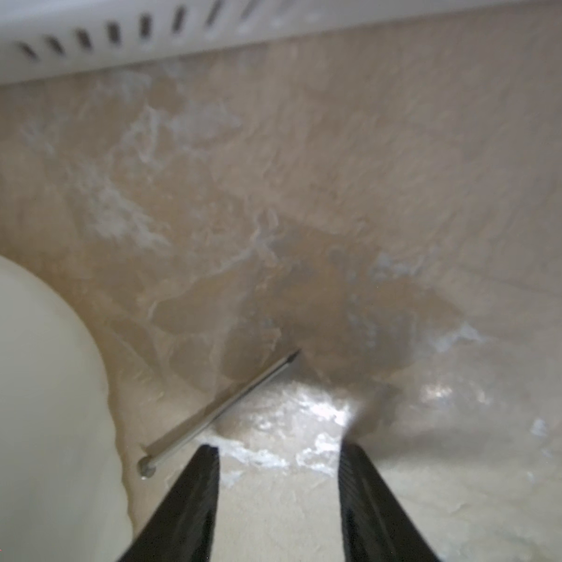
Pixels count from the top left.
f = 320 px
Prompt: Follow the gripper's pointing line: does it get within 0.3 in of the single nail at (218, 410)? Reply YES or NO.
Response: NO

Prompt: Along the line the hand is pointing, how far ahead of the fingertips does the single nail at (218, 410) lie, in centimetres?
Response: approximately 1.0 cm

